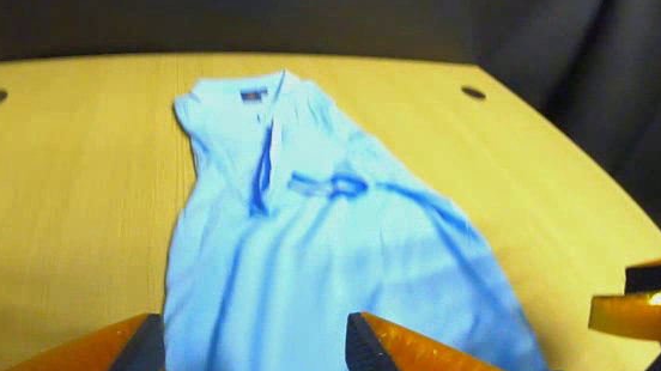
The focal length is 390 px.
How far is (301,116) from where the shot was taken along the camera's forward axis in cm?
48.4

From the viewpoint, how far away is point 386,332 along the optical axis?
0.431ft

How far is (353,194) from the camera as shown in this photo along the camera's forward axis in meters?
0.38

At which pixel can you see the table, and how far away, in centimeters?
(22, 189), 28.6 centimeters

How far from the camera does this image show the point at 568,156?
22.91 inches

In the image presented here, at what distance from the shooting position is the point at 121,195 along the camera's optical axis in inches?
12.56

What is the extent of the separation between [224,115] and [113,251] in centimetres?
24.0

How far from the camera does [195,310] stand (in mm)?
252

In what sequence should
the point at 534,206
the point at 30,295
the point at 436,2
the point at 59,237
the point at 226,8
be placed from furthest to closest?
the point at 436,2, the point at 226,8, the point at 534,206, the point at 59,237, the point at 30,295

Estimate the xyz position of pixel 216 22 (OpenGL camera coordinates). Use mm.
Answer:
(-174, 291, -540)

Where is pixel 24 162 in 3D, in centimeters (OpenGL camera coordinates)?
(-31.6, 2.0, -31.2)

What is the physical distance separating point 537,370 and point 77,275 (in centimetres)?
37.8

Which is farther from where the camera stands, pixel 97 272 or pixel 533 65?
pixel 533 65

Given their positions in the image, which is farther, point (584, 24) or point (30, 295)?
point (584, 24)

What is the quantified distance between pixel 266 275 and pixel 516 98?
68.9cm

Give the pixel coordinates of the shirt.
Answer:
(291, 285)

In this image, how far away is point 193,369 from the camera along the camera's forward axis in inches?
8.55

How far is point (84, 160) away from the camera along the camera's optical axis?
1.113 ft

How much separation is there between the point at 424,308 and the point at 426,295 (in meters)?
0.01
